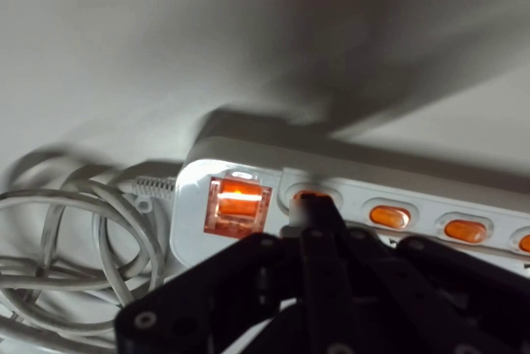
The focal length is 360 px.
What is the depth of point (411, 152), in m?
0.215
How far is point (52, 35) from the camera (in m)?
0.195
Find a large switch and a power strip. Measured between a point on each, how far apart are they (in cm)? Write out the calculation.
Large switch: pixel (238, 206), depth ≈ 19.0 cm
Power strip: pixel (354, 173), depth ≈ 19.3 cm
Difference in the image plane ≈ 6.4 cm
Depth difference = 19.3 - 19.0 = 0.3 cm
Total distance = √(difference in the image plane² + depth difference²) = √(6.4² + 0.3²) = 6.4 cm
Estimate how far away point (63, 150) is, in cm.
22.4
